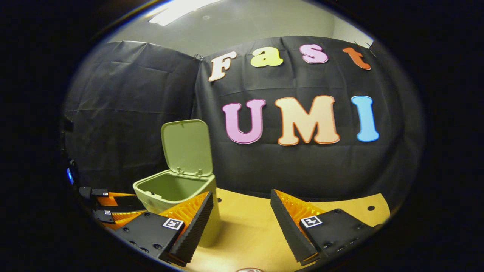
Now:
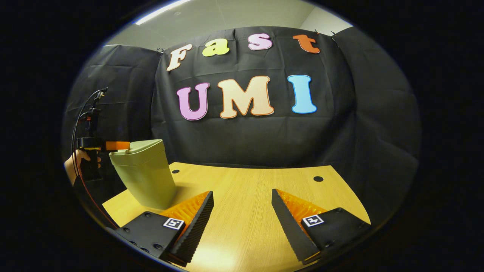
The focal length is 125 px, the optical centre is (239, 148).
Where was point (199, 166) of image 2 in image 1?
[248, 200]
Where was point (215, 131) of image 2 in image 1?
[269, 158]
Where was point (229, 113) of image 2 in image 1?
[289, 139]
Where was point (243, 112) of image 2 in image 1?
[306, 139]
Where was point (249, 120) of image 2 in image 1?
[311, 149]
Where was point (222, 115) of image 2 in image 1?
[280, 141]
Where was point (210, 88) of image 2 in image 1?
[266, 107]
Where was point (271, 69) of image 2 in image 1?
[334, 88]
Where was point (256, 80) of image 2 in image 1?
[319, 101]
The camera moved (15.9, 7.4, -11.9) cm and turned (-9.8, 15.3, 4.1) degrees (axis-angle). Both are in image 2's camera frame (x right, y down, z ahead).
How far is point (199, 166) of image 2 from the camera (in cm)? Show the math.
In image 1: (248, 200)
Lens distortion: too large to triangulate
Depth by eye ≈ 75.2 cm
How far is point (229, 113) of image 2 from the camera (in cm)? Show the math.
In image 1: (289, 139)
Lens distortion: too large to triangulate
Depth by eye ≈ 78.0 cm
